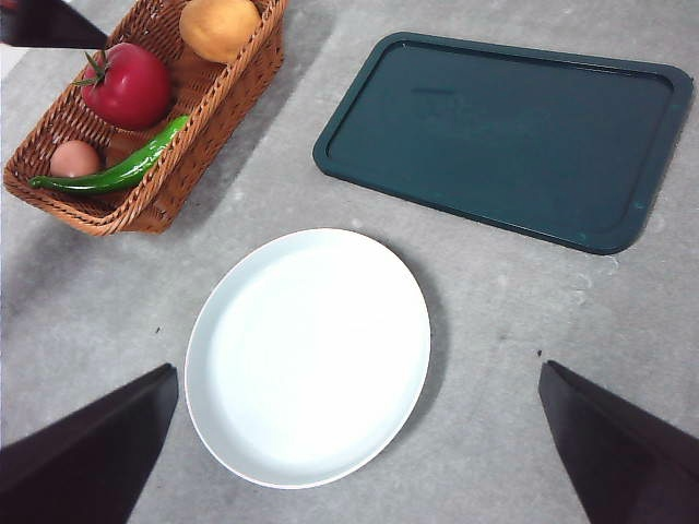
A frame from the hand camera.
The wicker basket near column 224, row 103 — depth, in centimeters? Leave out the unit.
45.4

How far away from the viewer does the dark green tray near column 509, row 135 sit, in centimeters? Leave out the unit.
38.8

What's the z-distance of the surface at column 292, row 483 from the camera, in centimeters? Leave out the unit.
30.8

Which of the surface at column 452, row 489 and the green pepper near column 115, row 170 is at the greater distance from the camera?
green pepper near column 115, row 170

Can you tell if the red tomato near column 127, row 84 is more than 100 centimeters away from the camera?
No.

